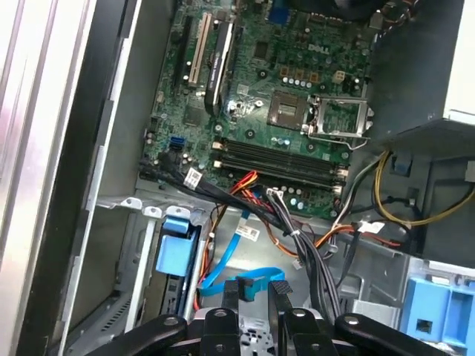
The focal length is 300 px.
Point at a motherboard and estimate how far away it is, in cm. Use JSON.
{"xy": [263, 84], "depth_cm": 35.8}
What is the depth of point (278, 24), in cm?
36.1
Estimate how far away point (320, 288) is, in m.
0.256
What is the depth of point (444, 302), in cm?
20.0
